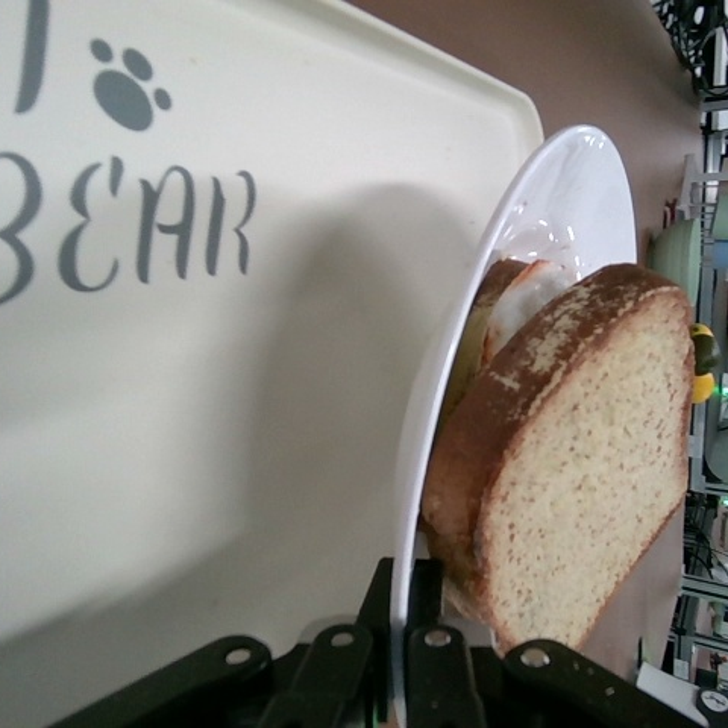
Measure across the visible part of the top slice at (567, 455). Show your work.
Actual span ≈ 9.8 cm
Opposite edges: (469, 601), (679, 290)
Span in pixels = √((679 − 469)² + (601 − 290)²) = 375 px
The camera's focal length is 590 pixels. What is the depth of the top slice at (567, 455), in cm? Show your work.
Distance = focal length × actual span ÷ span in pixels = 590 × 9.8 ÷ 375 = 15.4 cm
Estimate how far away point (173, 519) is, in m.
0.159
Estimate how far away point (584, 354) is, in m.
0.137
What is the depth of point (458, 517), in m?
0.131
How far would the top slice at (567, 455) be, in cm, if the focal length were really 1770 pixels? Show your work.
Distance = focal length × actual span ÷ span in pixels = 1770 × 9.8 ÷ 375 = 46.3 cm
